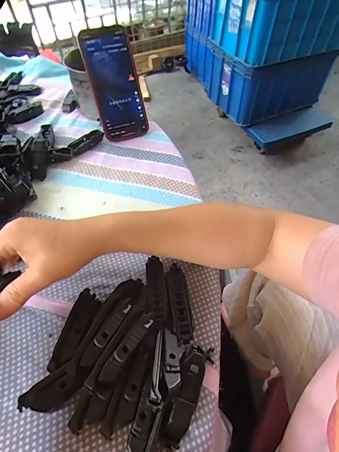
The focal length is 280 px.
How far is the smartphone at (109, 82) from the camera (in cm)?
43.6
